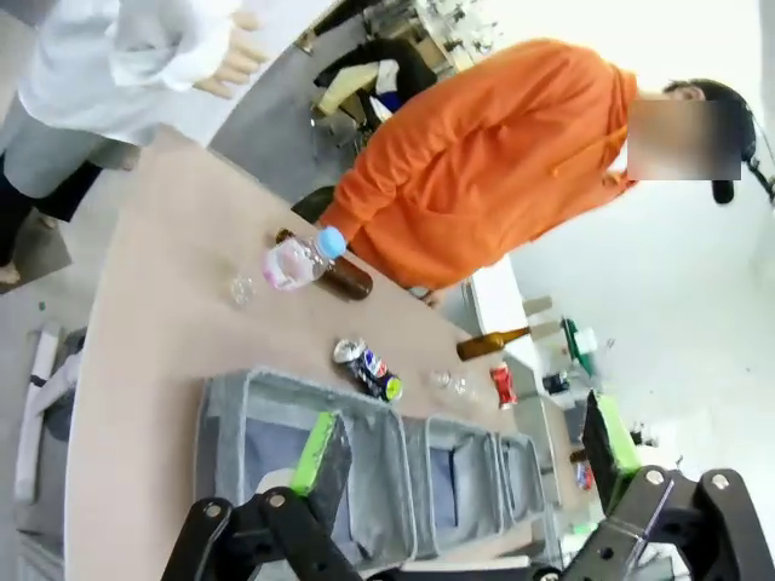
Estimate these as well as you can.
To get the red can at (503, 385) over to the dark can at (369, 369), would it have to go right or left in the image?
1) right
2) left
2
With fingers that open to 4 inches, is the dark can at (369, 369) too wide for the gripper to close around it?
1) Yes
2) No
2
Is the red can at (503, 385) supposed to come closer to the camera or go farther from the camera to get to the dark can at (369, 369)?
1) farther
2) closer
2
